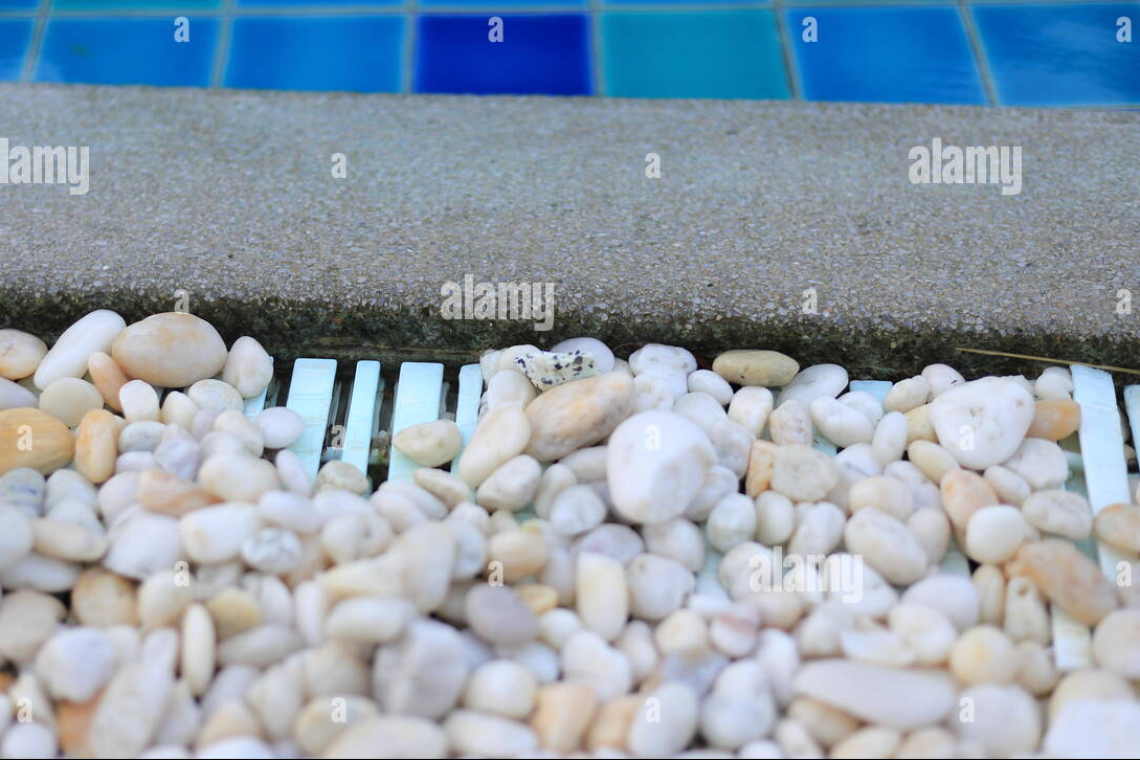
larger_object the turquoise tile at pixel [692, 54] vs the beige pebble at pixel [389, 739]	turquoise tile
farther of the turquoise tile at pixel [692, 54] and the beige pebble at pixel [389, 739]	turquoise tile
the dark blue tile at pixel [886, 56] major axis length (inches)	4.0
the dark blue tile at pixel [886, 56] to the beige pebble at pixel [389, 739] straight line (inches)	21.0
